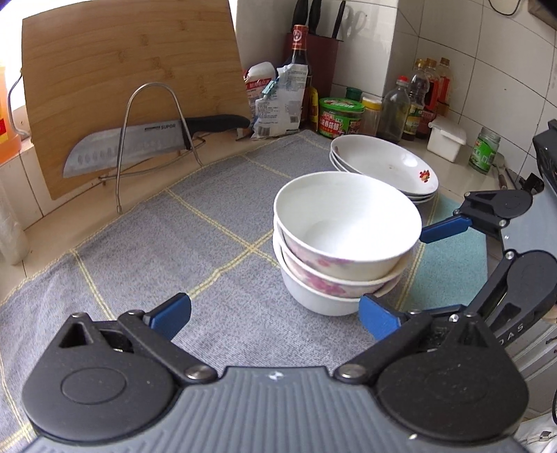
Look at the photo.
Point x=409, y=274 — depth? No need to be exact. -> 26 centimeters.
